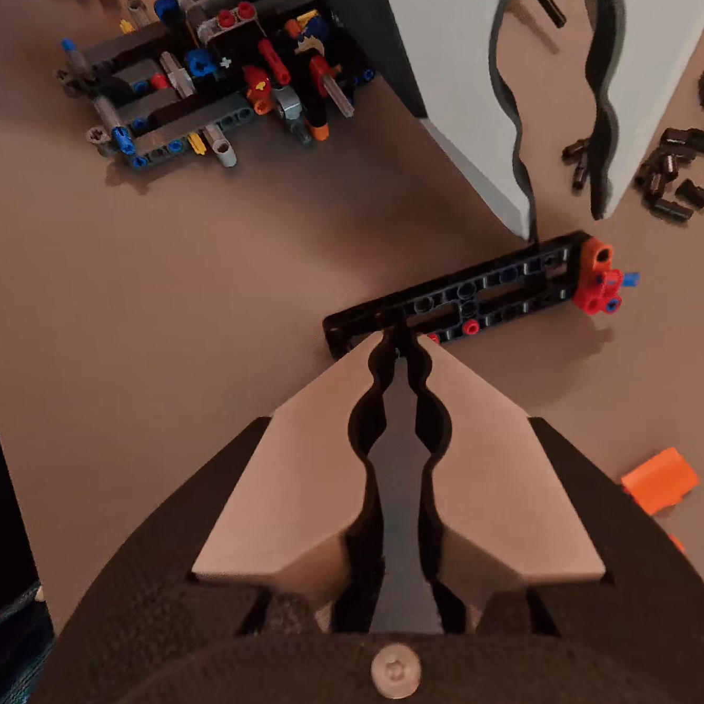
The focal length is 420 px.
### Depth estimate for the surface at (166, 472), please.
Estimated at 16.0cm.

### How far off is the surface at (166, 472) from the surface at (442, 263)?
I get 13.2cm.

### Please report the distance between the lens and the surface at (280, 670).
Approximately 4.8cm.

### Estimate the camera's range to the surface at (361, 254).
I'd estimate 17.9cm.

### what depth is the surface at (279, 103) at
Close to 18.2cm.

### the camera and the surface at (631, 412) less than 20cm apart?
yes

